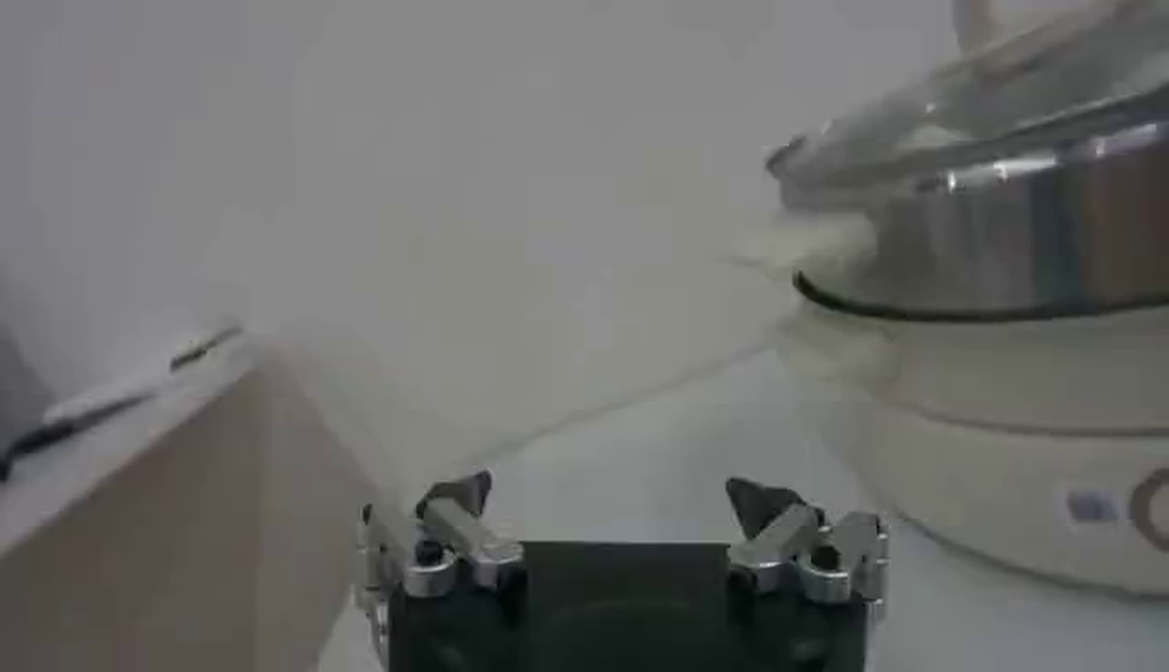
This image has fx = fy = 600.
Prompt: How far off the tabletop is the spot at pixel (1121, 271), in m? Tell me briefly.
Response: It's 0.164 m up.

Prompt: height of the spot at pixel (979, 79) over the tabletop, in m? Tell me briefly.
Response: It's 0.204 m up.

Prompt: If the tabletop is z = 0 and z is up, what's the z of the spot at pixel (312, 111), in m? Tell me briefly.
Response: It's 0.386 m up.

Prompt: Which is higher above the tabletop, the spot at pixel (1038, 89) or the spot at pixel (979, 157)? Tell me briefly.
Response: It's the spot at pixel (979, 157).

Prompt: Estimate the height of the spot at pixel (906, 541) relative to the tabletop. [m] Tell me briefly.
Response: It's 0.000 m up.

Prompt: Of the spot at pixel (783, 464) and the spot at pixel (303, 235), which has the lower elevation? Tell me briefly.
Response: It's the spot at pixel (783, 464).

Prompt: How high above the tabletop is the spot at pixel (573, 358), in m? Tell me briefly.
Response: It's 0.053 m up.

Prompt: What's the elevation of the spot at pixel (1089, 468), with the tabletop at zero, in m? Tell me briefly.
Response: It's 0.070 m up.

